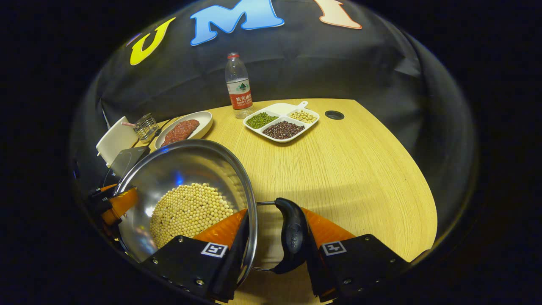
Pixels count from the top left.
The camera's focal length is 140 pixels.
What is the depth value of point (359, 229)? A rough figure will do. Around 0.12 m.
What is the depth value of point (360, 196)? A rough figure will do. Around 0.16 m.
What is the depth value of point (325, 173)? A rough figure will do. Around 0.20 m.
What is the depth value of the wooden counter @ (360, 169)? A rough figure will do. Around 0.19 m.
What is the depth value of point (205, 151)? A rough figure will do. Around 0.18 m.
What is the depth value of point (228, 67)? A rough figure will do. Around 0.27 m.
